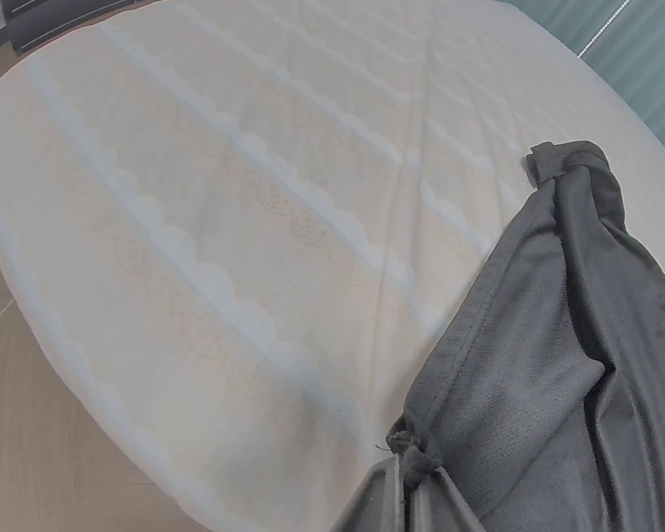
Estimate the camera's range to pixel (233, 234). 16.3 centimetres
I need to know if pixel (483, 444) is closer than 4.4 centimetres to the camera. no
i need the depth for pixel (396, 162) 21.3 centimetres
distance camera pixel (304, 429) 12.6 centimetres
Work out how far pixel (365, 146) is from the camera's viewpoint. 21.6 centimetres
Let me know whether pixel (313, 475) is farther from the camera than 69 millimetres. yes
